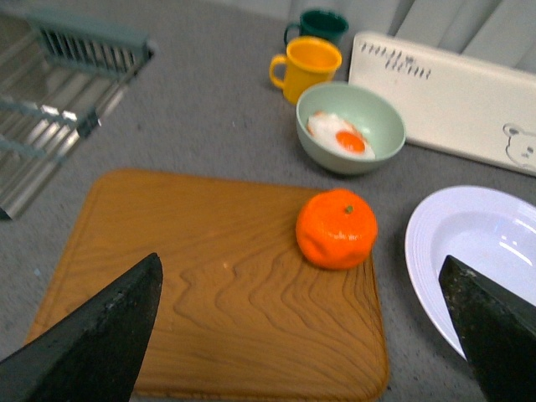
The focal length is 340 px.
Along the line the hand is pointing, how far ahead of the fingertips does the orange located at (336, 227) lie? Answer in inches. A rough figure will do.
7 in
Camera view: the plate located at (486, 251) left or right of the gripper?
right
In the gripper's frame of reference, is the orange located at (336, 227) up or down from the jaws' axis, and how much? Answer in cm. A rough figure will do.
10 cm down
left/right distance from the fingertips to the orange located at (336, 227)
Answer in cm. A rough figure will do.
5 cm to the right
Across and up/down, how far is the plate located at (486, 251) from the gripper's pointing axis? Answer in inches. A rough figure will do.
9 in to the right; 7 in down
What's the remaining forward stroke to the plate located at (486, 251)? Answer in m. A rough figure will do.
0.22 m
